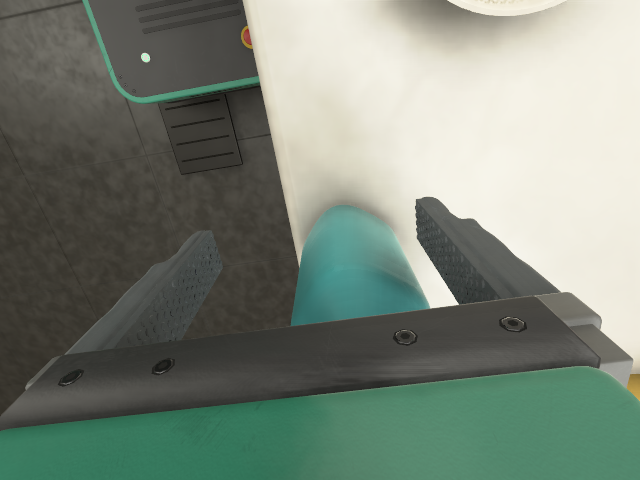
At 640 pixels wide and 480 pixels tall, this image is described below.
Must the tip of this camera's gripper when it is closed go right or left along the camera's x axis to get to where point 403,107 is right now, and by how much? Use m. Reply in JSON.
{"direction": "right", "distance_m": 0.057}

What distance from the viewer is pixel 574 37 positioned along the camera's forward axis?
7.88 inches

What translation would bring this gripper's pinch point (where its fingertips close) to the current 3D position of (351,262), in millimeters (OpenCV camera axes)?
(17, 13, -29)

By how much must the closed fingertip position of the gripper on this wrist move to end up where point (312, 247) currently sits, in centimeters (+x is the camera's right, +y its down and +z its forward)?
(-0.2, 0.8, 2.2)

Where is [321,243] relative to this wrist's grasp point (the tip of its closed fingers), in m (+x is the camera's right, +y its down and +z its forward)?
(0.004, 0.005, 0.008)

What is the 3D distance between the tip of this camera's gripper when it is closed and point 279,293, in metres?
1.197

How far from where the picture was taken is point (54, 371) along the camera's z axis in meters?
0.075

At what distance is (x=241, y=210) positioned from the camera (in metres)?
1.216

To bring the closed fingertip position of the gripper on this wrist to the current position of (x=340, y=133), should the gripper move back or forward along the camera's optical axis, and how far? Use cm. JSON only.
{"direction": "forward", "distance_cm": 3.9}

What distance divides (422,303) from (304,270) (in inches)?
2.76

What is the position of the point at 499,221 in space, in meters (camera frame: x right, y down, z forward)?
(0.131, -0.014, 0.246)

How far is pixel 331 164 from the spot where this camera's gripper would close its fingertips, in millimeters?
69

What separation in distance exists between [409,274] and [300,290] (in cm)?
5.8

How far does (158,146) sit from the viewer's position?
113.2 cm

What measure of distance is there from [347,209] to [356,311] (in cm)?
10.1

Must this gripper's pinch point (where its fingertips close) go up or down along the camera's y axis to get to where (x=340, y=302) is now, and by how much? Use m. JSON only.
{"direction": "down", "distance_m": 0.030}

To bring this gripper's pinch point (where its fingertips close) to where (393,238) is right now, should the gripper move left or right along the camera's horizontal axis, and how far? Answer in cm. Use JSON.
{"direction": "right", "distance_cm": 5.0}

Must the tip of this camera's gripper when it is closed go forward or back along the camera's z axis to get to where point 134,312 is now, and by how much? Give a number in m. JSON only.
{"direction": "back", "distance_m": 0.070}

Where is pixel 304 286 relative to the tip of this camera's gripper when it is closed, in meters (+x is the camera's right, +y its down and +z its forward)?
(-0.005, 0.027, -0.011)

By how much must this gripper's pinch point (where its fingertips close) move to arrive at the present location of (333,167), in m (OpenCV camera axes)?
(0.012, -0.047, 0.047)
